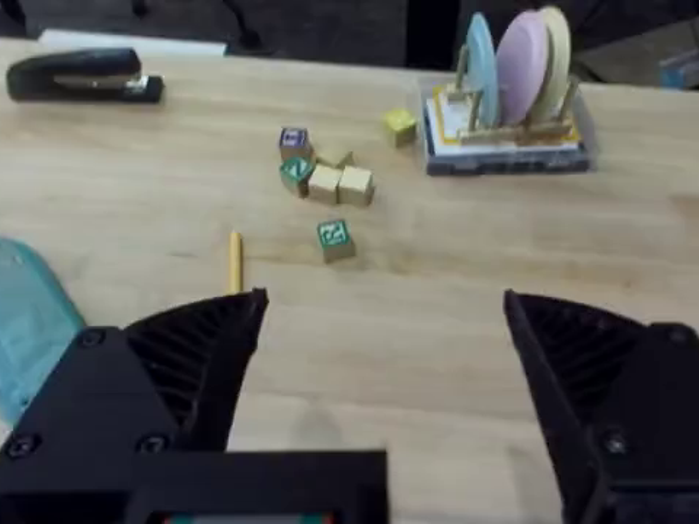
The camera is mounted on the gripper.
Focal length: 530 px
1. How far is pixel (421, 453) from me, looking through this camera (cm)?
45.3
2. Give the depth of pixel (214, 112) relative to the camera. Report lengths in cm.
67.1
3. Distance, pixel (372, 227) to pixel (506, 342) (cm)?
18.4
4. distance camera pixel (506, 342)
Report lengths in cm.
50.0
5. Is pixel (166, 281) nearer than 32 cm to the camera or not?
nope
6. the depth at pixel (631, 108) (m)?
0.653
